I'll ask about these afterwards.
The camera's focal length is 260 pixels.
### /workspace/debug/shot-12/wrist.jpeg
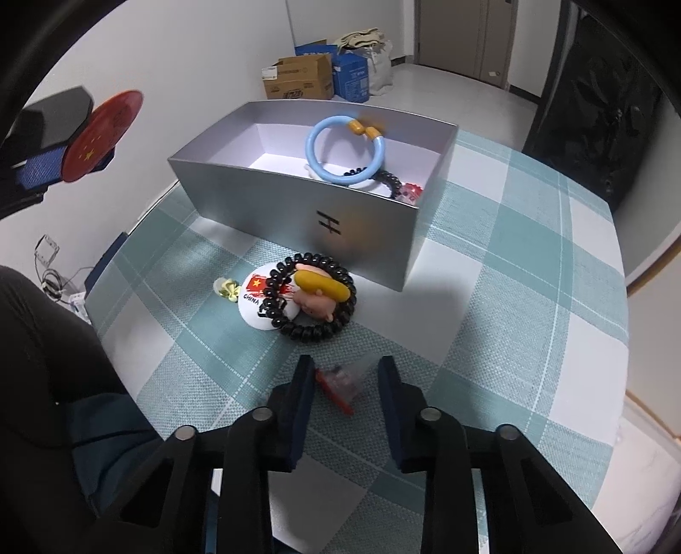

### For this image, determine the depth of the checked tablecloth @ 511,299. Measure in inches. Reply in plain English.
The checked tablecloth @ 511,299 has a depth from the camera of 5.4 in.

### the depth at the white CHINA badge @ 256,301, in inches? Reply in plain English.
Looking through the camera, the white CHINA badge @ 256,301 is about 5.6 in away.

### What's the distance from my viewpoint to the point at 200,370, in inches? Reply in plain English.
The camera sees the point at 200,370 at a depth of 5.1 in.

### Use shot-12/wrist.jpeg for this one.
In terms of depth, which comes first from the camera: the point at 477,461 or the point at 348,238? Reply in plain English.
Between the point at 477,461 and the point at 348,238, the lens is nearest to the point at 477,461.

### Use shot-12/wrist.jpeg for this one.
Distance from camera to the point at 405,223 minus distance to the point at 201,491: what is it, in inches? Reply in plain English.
Depth-wise, the point at 405,223 exceeds the point at 201,491 by 2.0 in.

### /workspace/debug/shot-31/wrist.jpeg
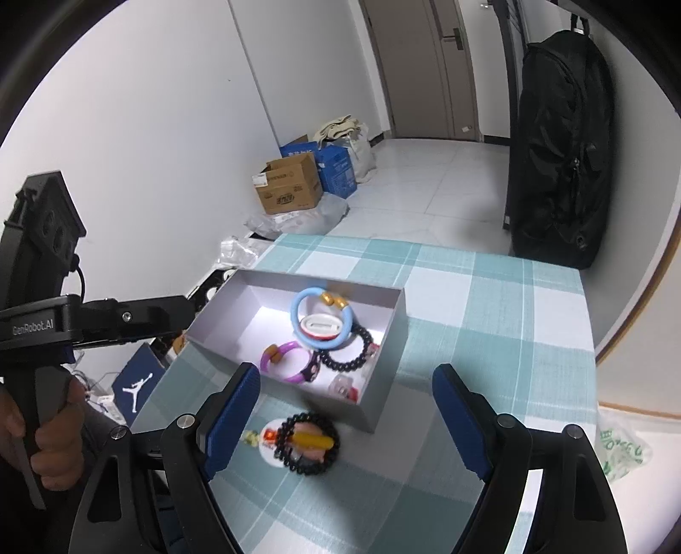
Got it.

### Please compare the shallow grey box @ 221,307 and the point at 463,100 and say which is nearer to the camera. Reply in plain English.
Looking at the shallow grey box @ 221,307 and the point at 463,100, the camera sits closer to the shallow grey box @ 221,307.

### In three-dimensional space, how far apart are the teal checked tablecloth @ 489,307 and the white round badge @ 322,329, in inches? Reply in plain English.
The distance of the teal checked tablecloth @ 489,307 from the white round badge @ 322,329 is about 6.5 in.

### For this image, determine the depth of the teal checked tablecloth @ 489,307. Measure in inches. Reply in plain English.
From where the picture was taken, the teal checked tablecloth @ 489,307 is about 9.2 in away.

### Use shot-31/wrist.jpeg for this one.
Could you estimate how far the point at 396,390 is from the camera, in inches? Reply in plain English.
The estimated depth of the point at 396,390 from the camera is 7.9 in.

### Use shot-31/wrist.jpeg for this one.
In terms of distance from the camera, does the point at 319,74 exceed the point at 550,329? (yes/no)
Yes.

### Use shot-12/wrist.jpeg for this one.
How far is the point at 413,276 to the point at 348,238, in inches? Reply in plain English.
The direct distance between the point at 413,276 and the point at 348,238 works out to 1.9 in.

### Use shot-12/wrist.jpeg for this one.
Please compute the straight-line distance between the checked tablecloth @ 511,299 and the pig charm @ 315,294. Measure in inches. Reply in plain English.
As the crow flies, the checked tablecloth @ 511,299 to the pig charm @ 315,294 is 4.6 in.

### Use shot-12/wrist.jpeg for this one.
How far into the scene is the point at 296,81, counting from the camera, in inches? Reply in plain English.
Measured from the camera, the point at 296,81 is 31.0 in away.

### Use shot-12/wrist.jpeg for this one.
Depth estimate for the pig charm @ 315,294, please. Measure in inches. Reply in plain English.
Seen from the camera, the pig charm @ 315,294 lies at a depth of 4.9 in.

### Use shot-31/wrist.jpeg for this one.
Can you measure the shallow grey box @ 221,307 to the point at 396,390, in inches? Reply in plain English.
The distance from the shallow grey box @ 221,307 to the point at 396,390 is 7.4 in.

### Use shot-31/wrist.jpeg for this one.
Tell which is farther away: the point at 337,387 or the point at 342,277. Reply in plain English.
Between the point at 337,387 and the point at 342,277, the more distant from the lens is the point at 342,277.

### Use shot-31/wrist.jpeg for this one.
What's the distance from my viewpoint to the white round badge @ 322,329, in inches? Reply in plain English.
In camera coordinates, the white round badge @ 322,329 has a depth of 9.2 in.

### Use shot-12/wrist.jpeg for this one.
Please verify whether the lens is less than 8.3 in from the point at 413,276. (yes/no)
Yes.

